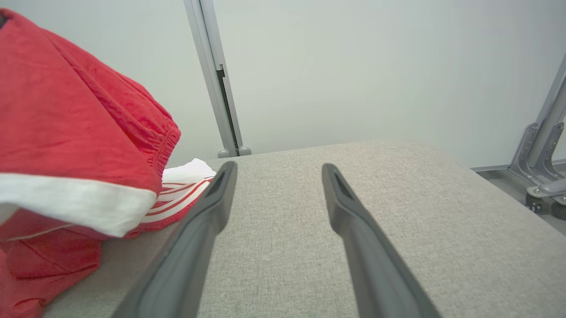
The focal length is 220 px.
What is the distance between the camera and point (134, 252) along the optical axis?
22.8cm

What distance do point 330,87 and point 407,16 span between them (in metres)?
0.253

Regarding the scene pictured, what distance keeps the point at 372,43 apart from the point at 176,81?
0.545m

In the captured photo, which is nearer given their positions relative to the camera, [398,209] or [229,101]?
[398,209]

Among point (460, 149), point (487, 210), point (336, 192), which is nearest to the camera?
point (336, 192)

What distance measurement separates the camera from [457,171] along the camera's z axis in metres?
0.302

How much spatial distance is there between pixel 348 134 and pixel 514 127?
572mm

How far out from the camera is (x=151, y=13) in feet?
1.719

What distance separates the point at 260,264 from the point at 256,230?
0.042 meters

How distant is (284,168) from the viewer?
1.156 feet

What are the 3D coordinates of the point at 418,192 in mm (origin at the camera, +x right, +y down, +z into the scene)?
(173, 46, 269)

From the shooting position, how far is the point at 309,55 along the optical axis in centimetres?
58.4

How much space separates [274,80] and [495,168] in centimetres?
83.1

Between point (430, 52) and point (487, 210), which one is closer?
point (487, 210)

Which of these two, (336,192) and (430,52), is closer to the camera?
(336,192)

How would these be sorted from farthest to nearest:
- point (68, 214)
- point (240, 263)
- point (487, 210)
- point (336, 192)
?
point (487, 210) > point (240, 263) > point (68, 214) > point (336, 192)

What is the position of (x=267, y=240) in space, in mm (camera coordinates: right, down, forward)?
(-15, 89, 228)

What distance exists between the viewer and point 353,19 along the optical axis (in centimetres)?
54.3

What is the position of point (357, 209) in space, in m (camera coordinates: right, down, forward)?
(0.028, 0.020, 0.080)

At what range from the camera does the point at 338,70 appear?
1.979ft

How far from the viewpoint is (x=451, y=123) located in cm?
68.5

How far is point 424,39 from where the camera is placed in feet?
1.859

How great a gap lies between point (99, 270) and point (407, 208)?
0.339 meters
